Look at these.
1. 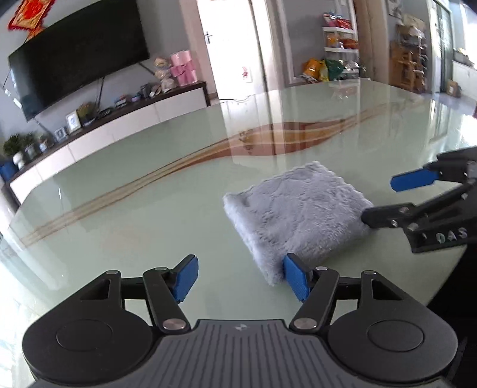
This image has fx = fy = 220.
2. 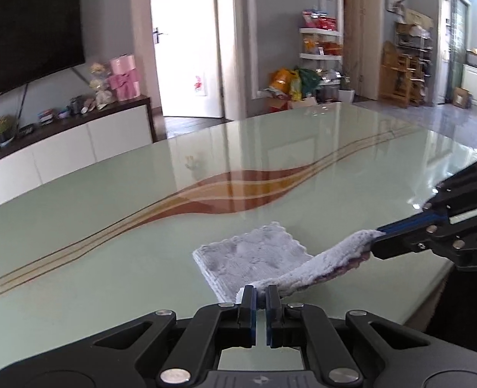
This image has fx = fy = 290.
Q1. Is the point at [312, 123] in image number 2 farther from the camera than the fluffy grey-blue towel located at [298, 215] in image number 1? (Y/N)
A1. Y

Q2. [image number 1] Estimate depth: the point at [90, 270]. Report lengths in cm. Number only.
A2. 21.5

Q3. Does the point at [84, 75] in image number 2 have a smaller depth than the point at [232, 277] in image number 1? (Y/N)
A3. N

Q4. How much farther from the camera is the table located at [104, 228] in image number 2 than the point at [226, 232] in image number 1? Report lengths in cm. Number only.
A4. 17.4

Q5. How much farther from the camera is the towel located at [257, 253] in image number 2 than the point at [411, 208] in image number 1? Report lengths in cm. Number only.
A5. 18.8

